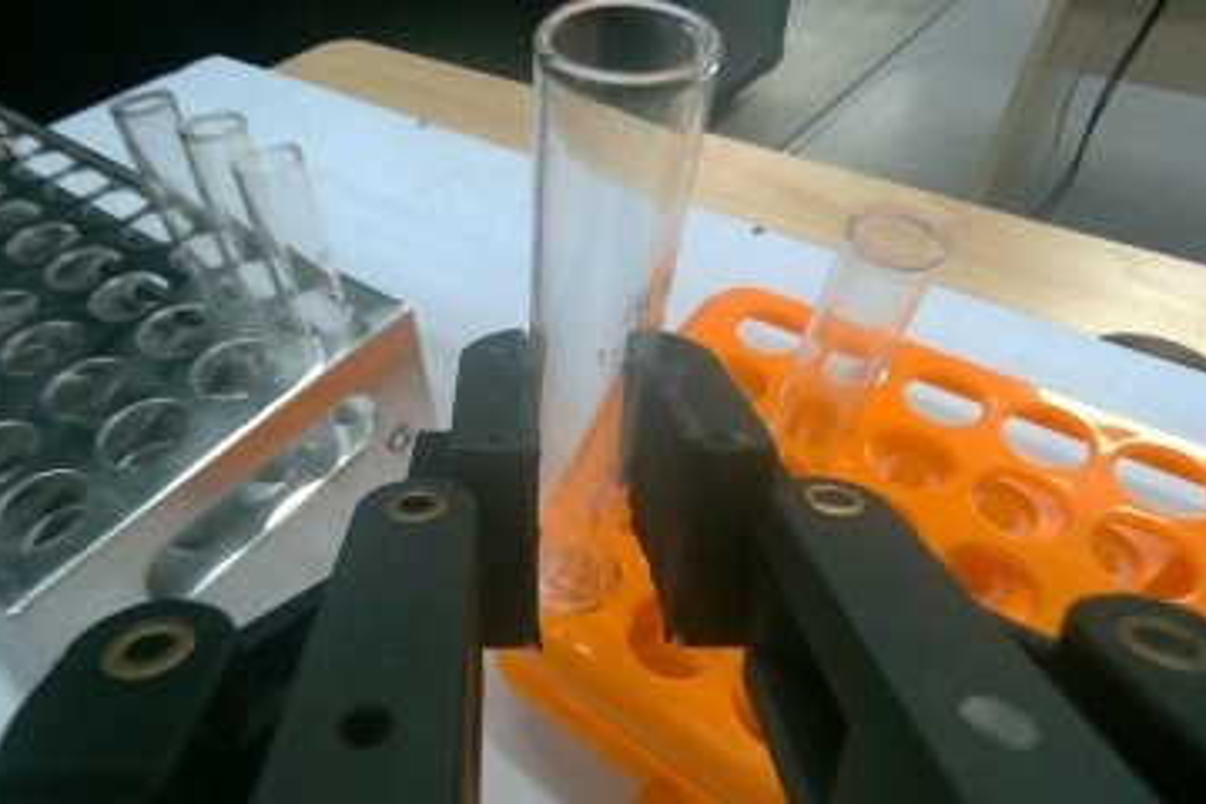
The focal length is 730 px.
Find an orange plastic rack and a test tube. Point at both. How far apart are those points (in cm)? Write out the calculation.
Orange plastic rack: at (1070, 507), depth ≈ 15.1 cm
Test tube: at (892, 252), depth ≈ 10.9 cm
Difference across the image ≈ 7.4 cm
Depth difference = 15.1 − 10.9 = 4.2 cm
Total distance = √(difference across the image² + depth difference²) = √(7.4² + 4.2²) = 8.5 cm
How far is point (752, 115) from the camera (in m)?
1.847
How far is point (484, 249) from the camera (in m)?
0.317
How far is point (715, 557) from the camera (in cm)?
8.0
